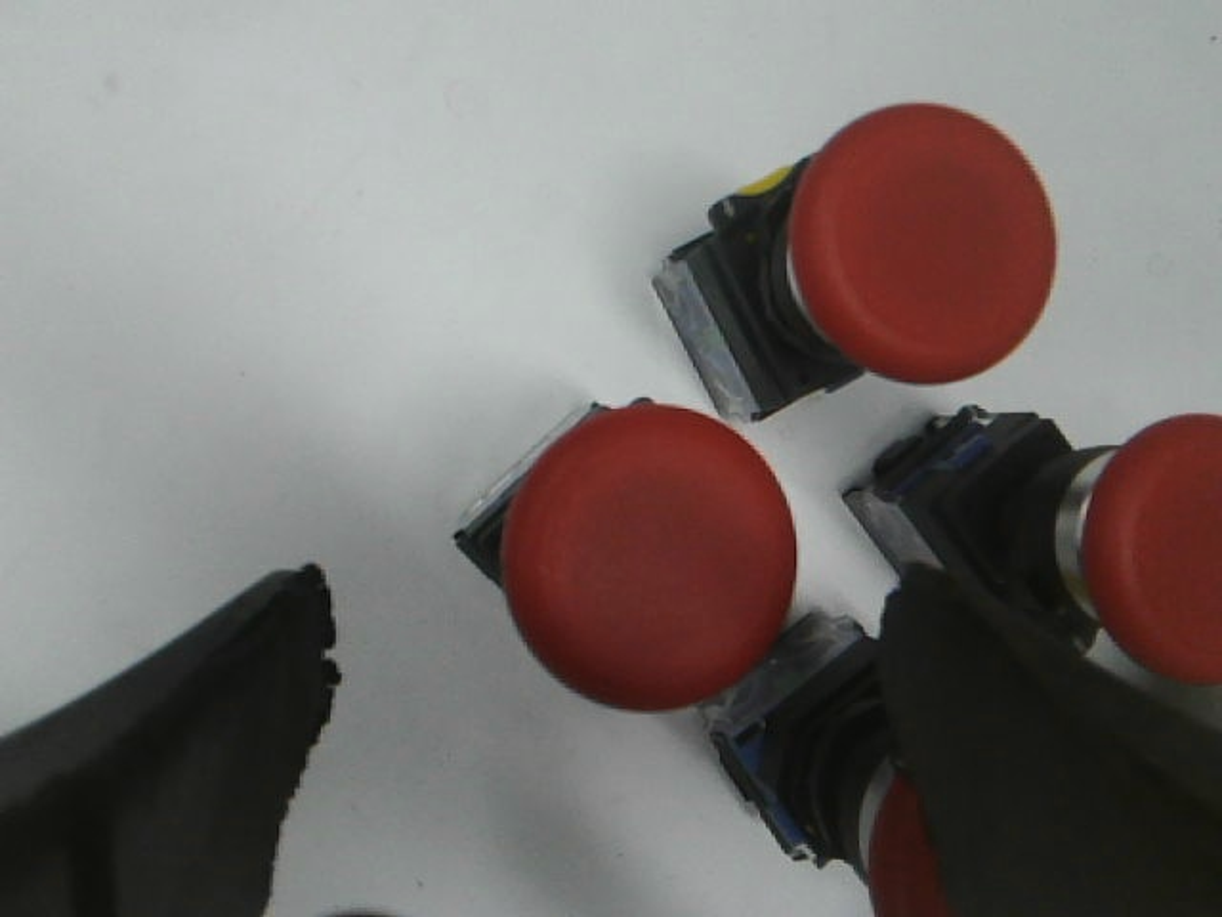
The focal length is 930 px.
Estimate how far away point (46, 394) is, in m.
0.173
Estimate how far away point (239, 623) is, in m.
0.097
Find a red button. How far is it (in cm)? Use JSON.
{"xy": [652, 549], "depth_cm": 11.8}
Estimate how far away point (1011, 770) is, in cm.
8.6
